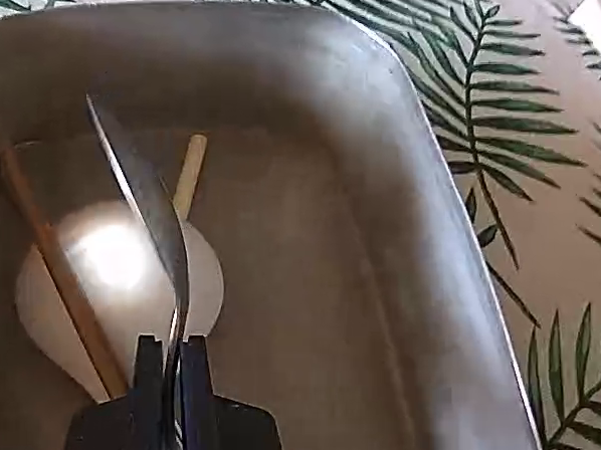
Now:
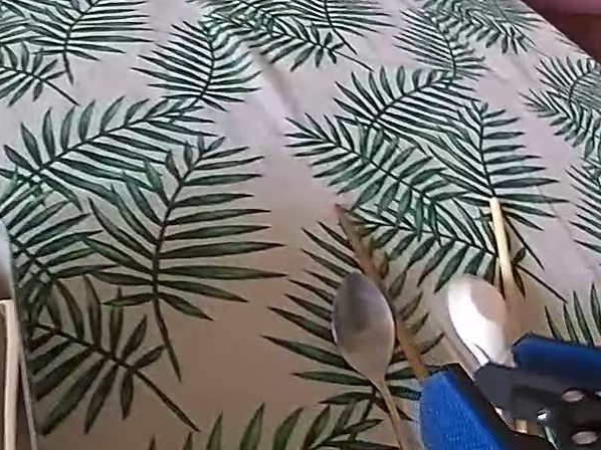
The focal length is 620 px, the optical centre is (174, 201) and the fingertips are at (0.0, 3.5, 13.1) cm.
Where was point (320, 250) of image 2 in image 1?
out of view
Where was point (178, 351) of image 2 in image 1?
[510, 232]
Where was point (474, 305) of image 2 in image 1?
out of view
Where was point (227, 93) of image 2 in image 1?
out of view
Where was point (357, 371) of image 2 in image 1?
out of view
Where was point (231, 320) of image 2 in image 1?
[550, 206]
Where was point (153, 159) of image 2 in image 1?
[438, 13]
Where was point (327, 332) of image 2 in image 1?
out of view
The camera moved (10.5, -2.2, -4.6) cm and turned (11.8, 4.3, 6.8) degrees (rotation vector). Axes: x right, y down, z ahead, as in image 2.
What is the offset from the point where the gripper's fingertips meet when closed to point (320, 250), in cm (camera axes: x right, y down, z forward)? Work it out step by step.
Match in image 1: out of view, so can't triangulate
Depth ≈ 28.8 cm
Right of the camera = (x − centre x) × depth / focal length = (320 − 174) × 28.8 / 620 = 6.8 cm
Down from the camera = (y − centre y) × depth / focal length = (250 − 201) × 28.8 / 620 = 2.3 cm
From the fingertips = (right, down, depth) − fingertips = (6.8, 2.3, 28.8) − (0.0, 3.5, 13.1) = (6.8, -1.2, 15.7) cm
Between the fingers? no
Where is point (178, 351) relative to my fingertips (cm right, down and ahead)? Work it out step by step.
Match in image 1: (510, 232)
Lens distortion: too large to triangulate
Depth ≈ 24.5 cm
Right of the camera = (x − centre x) × depth / focal length = (178 − 174) × 24.5 / 620 = 0.2 cm
Down from the camera = (y − centre y) × depth / focal length = (351 − 201) × 24.5 / 620 = 5.9 cm
From the fingertips = (right, down, depth) − fingertips = (0.2, 5.9, 24.5) − (0.0, 3.5, 13.1) = (0.2, 2.4, 11.4) cm
Between the fingers? no
